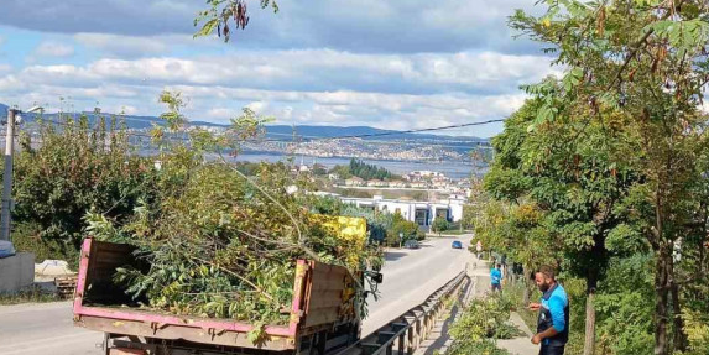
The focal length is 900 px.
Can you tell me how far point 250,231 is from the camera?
10327 millimetres

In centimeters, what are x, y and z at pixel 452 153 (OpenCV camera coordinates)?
(660, -158, 6041)

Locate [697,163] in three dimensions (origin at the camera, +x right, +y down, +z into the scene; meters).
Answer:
(3.26, -0.13, 8.39)

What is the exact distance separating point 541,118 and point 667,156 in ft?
10.3

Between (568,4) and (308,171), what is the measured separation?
634 centimetres

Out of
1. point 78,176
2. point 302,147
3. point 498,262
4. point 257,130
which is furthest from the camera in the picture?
point 498,262

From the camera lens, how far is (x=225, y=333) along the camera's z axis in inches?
367

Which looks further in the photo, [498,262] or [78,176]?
[498,262]

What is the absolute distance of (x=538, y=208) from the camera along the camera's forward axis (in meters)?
20.0

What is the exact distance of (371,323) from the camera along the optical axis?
25957mm

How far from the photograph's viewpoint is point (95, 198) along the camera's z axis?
3546 centimetres

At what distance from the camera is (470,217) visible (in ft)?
142

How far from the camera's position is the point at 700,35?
5.11m

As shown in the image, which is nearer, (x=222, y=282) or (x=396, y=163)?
(x=222, y=282)

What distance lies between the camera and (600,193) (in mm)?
13101

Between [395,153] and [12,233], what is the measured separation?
87.3ft

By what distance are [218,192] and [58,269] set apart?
2927 cm

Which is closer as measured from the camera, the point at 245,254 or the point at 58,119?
the point at 245,254

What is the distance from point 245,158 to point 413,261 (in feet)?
216

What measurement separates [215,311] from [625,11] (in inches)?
210

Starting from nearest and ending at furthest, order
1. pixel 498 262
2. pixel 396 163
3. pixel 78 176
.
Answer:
pixel 78 176
pixel 498 262
pixel 396 163

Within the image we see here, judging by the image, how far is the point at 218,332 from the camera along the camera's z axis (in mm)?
9307

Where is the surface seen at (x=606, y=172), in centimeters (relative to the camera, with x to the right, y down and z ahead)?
(392, -8, 1378)
